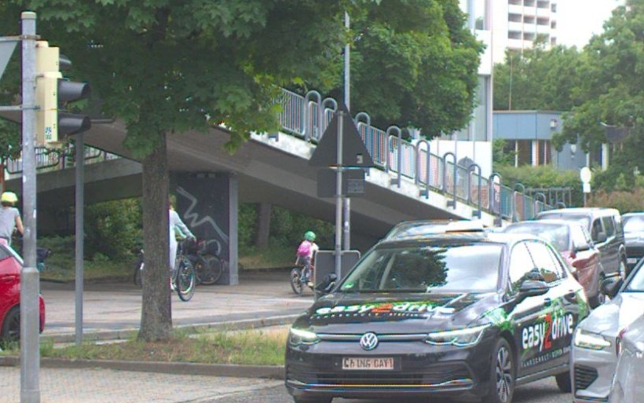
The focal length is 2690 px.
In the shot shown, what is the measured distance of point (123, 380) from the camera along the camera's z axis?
25.7 m

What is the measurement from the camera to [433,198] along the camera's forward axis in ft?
206

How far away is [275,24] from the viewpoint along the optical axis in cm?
2564

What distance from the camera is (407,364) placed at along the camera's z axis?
2132 cm

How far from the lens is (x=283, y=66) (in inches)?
1100

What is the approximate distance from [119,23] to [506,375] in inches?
234

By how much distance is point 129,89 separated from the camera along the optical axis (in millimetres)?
26505

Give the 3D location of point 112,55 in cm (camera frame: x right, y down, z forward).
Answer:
(-207, -144, 2678)

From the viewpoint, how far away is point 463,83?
68659 millimetres

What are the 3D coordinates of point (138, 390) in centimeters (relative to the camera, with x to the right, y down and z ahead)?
(-167, 171, 2448)

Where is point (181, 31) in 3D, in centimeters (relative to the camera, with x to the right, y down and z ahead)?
(-147, -177, 2819)

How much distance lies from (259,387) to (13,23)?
4.61 metres

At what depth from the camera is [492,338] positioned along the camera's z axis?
21.5 metres

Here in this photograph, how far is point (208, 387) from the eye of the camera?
25.1 meters
